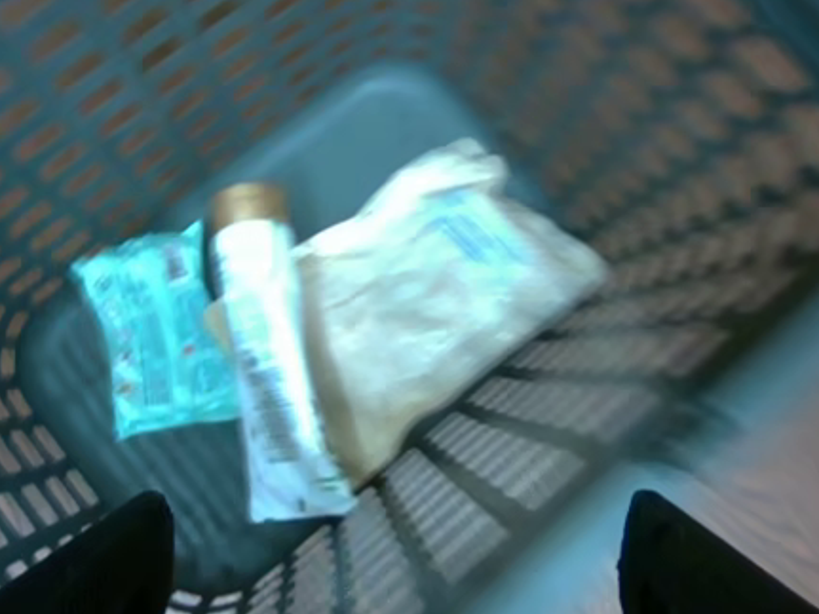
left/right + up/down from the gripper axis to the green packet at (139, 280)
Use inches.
6 inches to the left / 3 inches down
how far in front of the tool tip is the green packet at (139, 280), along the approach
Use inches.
11 inches
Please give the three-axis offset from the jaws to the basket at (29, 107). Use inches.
6 inches to the left; 1 inch up; 9 inches forward
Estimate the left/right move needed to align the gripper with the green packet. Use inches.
6 inches to the left
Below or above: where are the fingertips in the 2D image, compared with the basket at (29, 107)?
below
